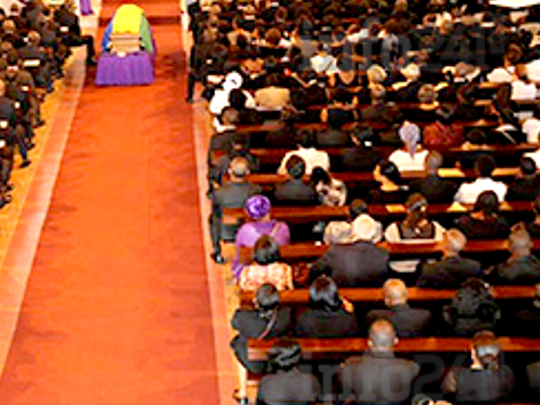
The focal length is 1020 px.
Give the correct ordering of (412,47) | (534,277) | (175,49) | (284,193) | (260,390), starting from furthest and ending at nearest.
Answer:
(175,49) → (412,47) → (284,193) → (534,277) → (260,390)

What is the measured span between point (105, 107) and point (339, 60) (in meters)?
3.54

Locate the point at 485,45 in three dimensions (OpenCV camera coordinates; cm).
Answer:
(292, -216, 1476)

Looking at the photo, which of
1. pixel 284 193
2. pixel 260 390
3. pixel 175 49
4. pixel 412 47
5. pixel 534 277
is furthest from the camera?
pixel 175 49

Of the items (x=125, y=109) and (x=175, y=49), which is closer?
(x=125, y=109)

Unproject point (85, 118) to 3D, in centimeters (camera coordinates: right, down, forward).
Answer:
(-267, -122, 1466)

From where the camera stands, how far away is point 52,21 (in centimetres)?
1669

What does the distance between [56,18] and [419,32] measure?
620cm

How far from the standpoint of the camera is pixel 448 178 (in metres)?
9.96

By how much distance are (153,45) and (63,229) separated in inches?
312

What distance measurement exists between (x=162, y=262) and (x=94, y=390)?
2.40 meters

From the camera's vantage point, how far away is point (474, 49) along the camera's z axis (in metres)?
14.8

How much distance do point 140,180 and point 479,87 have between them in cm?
435

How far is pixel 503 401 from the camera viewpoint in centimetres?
653

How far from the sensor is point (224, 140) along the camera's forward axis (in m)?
11.1

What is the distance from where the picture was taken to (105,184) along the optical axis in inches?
476

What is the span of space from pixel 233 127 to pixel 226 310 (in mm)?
3230

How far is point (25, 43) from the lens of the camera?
50.7 ft

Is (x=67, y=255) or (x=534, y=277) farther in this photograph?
(x=67, y=255)

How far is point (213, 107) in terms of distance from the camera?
13.1m

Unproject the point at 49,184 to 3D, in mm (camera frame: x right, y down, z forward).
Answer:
(-2637, -214, 12090)

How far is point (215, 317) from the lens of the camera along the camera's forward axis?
29.6 feet

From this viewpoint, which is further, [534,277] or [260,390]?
[534,277]
